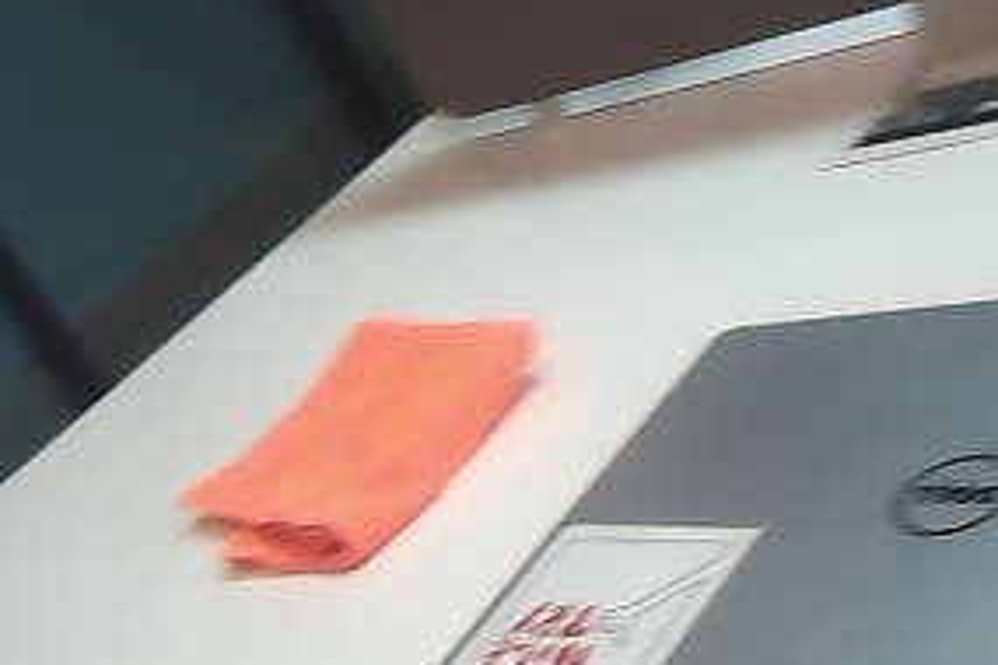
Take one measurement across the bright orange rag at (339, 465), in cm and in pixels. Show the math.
Actual size ≈ 16.8 cm
Edge pixels: (242, 561), (485, 324)
Size in pixels = √((485 − 242)² + (561 − 324)²) = 339 px
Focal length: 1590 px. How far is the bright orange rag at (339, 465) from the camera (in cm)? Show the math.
Depth = focal length × actual size / size in pixels = 1590 × 16.8 / 339 = 78.8 cm
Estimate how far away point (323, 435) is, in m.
0.808
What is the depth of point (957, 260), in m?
0.666
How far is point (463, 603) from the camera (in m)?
0.636
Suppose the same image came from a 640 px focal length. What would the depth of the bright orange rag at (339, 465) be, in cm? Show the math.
Depth = focal length × actual size / size in pixels = 640 × 16.8 / 339 = 31.7 cm
